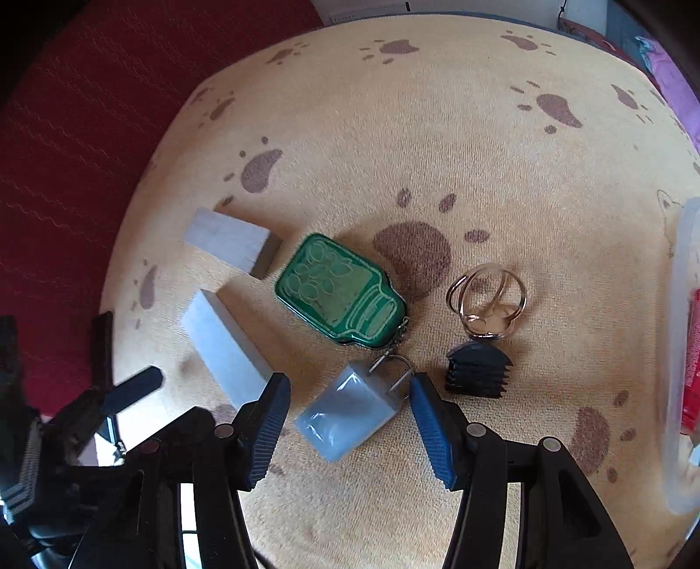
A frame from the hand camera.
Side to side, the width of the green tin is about 1.6 inches.
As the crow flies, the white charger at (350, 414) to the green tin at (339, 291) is 2.2 inches.
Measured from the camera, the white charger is 4.5 inches away.
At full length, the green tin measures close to 2.7 inches.
